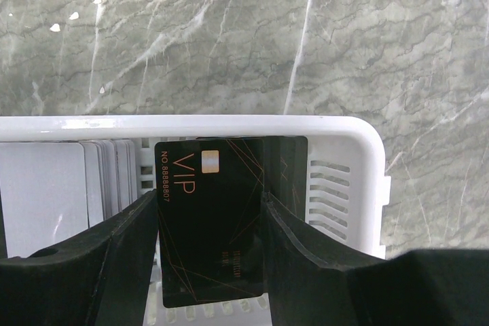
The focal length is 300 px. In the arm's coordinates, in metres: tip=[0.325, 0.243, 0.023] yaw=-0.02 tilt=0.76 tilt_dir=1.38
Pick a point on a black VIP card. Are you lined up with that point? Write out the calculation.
Black VIP card: pixel (209, 170)
Spot straight below the gripper: (208, 198)
Gap right in the image ~ 0.001 m
Gap up in the image ~ 0.014 m
Image right, in the arm's axes = (cos(yaw), sin(yaw)) = (cos(-0.02), sin(-0.02)) = (1.000, -0.020)
Image up, in the arm's axes = (-sin(yaw), cos(yaw)) = (0.020, 1.000)
Move = gap right * image right + gap up * image up = 0.001 * (1.000, -0.020) + 0.014 * (0.020, 1.000) = (0.001, 0.014) m
Target = tip + move = (0.325, 0.243) + (0.001, 0.014) = (0.326, 0.257) m
Distance to move = sqrt(0.001**2 + 0.014**2) = 0.014 m
Lined up (within 0.02 m)? 0.014 < 0.02, so yes
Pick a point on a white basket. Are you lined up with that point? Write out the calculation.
White basket: pixel (355, 152)
Spot straight below the gripper: (208, 198)
Gap right in the image ~ 0.071 m
Gap up in the image ~ 0.023 m
Image right, in the arm's axes = (cos(yaw), sin(yaw)) = (cos(-0.02), sin(-0.02)) = (1.000, -0.020)
Image up, in the arm's axes = (-sin(yaw), cos(yaw)) = (0.020, 1.000)
Move = gap right * image right + gap up * image up = 0.071 * (1.000, -0.020) + 0.023 * (0.020, 1.000) = (0.071, 0.022) m
Target = tip + move = (0.325, 0.243) + (0.071, 0.022) = (0.396, 0.265) m
Distance to move = sqrt(0.071**2 + 0.022**2) = 0.074 m
Lined up (within 0.02 m)? 0.074 >= 0.02, so no
